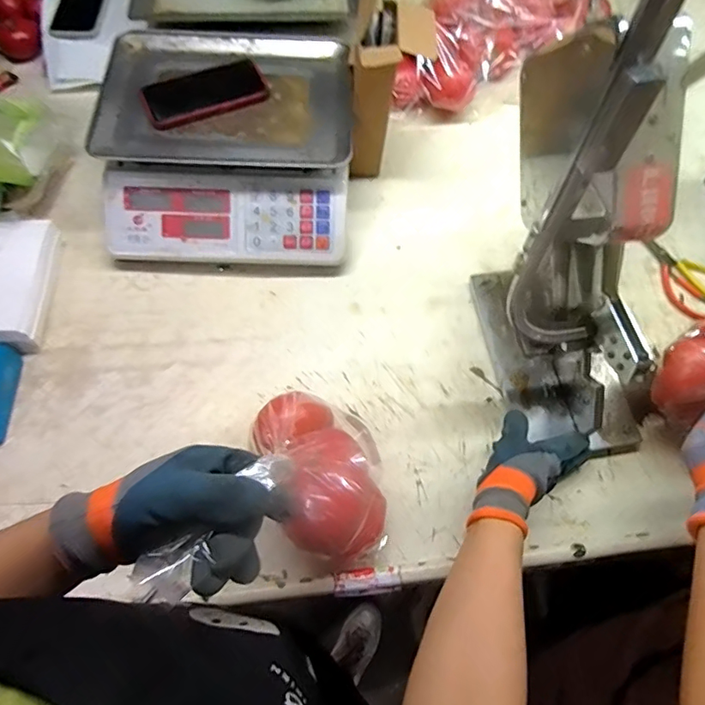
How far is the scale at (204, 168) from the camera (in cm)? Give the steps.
Endpoints: (85, 148), (352, 148)
True size ≈ 38.1 cm
Size in the image = 352 − 85 = 267 px
Focal length ≈ 500 px
Distance from the camera = focal length × true size / size in the image = 500 × 38.1 / 267 = 71.3 cm
